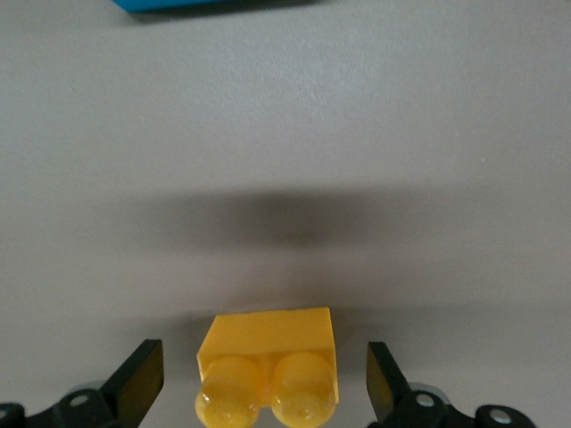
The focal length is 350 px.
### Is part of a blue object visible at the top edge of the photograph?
Yes, part of a blue object is visible at the top edge.

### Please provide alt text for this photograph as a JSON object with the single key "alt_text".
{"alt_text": "A yellow toy brick with two rounded studs on a plain grey surface, between two black gripper fingers."}

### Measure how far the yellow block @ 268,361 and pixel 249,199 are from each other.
77 millimeters

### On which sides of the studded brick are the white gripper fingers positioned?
The gripper fingers are black rather than white, and they are positioned to the left and right of the brick.

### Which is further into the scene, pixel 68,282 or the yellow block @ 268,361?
pixel 68,282

